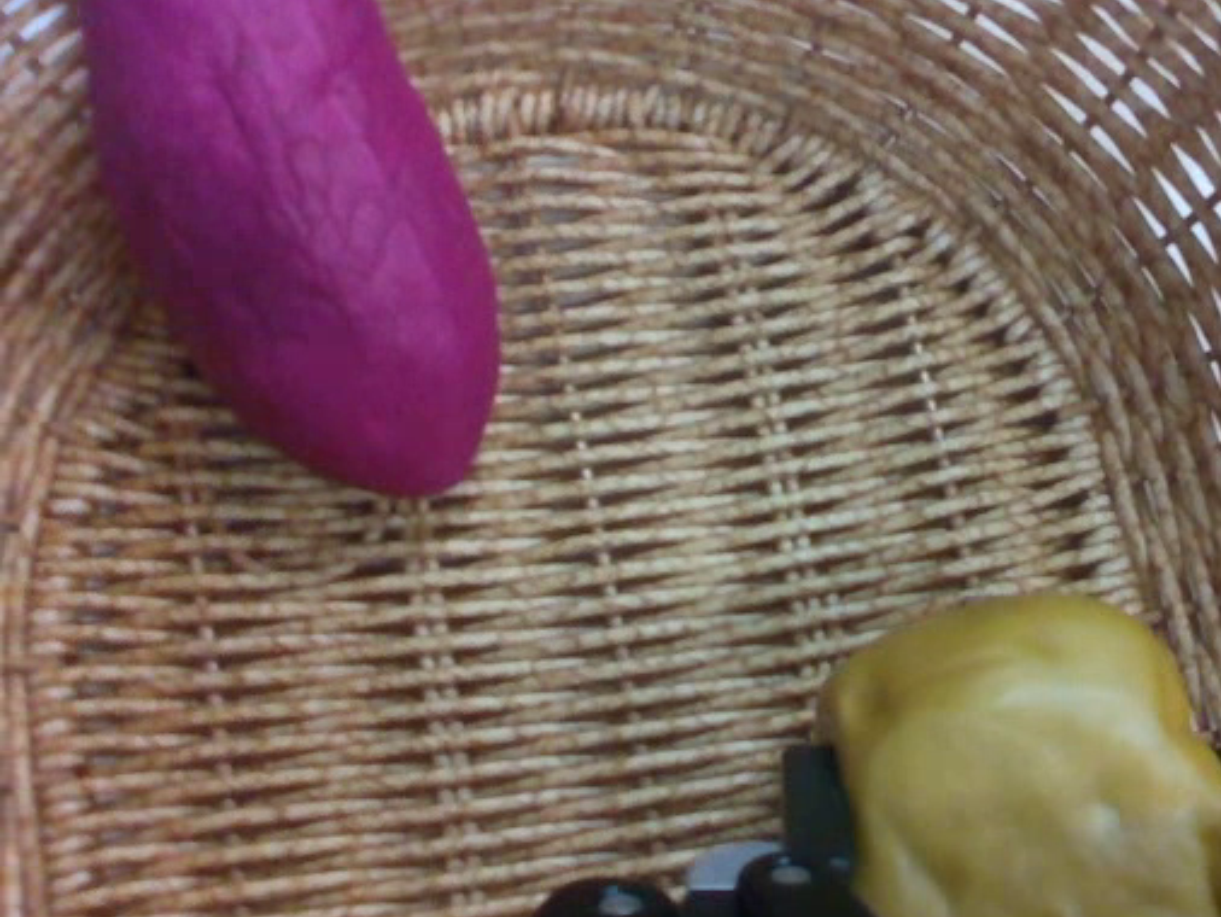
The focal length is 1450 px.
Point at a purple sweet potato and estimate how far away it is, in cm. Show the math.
Location: (290, 220)
Edge pixels: (152, 282), (444, 154)
Apparent span = sqrt((444 - 152)**2 + (282 - 154)**2) = 319 px
Real span ~ 4.5 cm
Distance = focal length * real span / apparent span = 1450 * 4.5 / 319 = 20.5 cm
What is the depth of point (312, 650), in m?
0.231
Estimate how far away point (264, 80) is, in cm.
19.4
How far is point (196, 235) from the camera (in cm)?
20.0
